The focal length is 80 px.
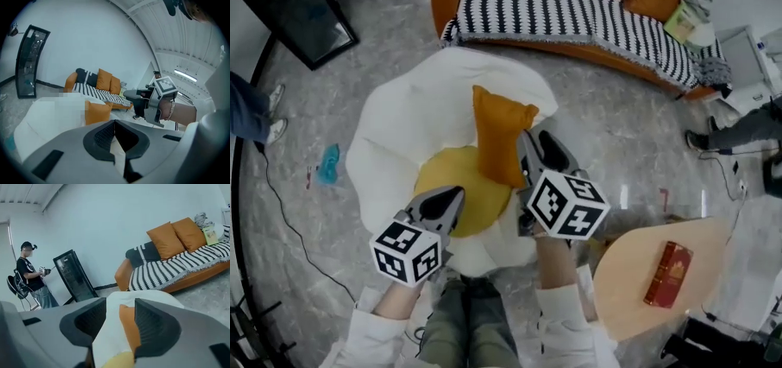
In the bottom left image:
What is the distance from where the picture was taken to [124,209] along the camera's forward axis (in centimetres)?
99.2

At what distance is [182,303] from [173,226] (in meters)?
1.008

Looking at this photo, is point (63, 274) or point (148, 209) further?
point (63, 274)

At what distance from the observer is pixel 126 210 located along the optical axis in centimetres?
99.1

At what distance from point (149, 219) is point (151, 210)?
6.53 inches

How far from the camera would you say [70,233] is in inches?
58.71

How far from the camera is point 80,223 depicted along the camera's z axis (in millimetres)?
1320

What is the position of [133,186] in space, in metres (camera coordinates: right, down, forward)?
(0.272, -1.429, 0.743)

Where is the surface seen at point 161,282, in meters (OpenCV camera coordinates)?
(0.434, 0.073, 0.677)

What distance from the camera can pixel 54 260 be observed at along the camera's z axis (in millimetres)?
1107

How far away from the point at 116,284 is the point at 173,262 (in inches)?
48.35

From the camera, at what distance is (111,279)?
173.2cm

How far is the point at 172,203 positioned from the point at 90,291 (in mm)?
2000

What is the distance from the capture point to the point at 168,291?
0.721 metres

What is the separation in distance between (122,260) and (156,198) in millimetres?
1239

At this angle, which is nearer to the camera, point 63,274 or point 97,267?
point 63,274

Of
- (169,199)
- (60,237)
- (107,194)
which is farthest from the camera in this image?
(60,237)

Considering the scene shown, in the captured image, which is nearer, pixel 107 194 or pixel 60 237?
pixel 107 194

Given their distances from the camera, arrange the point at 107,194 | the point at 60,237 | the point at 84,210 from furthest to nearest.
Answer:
the point at 60,237 > the point at 84,210 > the point at 107,194

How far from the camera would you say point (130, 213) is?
99.6 centimetres

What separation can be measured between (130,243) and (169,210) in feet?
2.788

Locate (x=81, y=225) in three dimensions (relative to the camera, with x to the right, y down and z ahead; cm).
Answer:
(-71.5, -100.4, 133.5)

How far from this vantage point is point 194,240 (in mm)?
640
